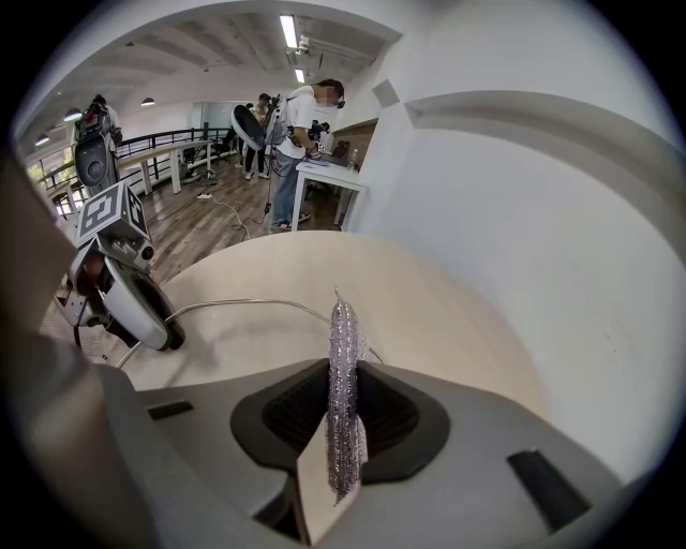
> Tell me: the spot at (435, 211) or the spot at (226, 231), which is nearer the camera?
The spot at (435, 211).
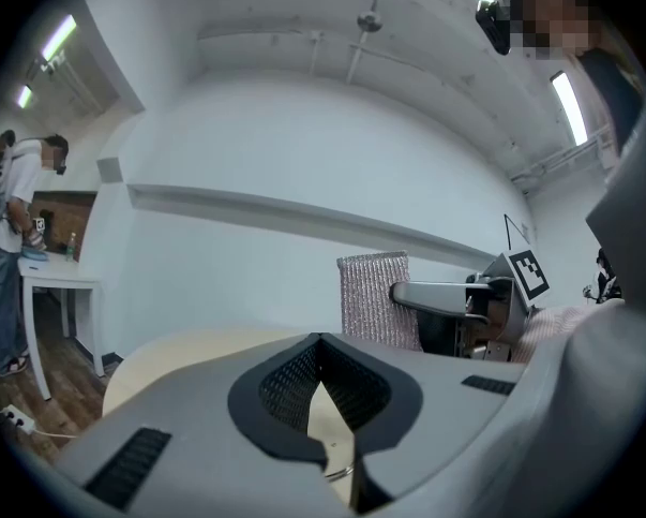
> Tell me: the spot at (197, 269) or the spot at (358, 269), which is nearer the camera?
The spot at (358, 269).
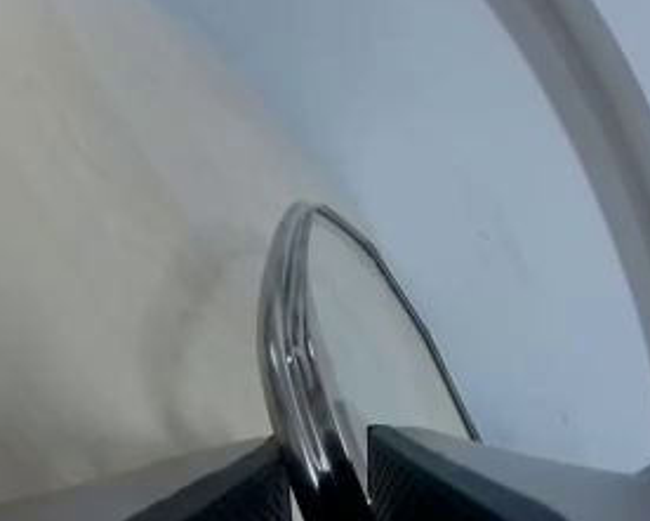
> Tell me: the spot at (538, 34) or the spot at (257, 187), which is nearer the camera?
The spot at (257, 187).
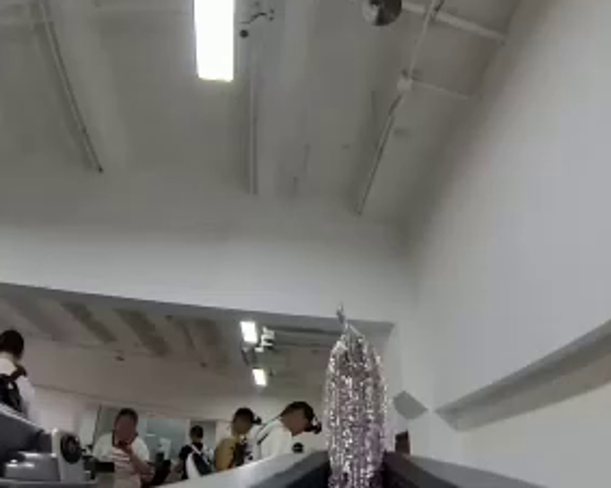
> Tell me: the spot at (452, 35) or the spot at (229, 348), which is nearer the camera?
The spot at (452, 35).
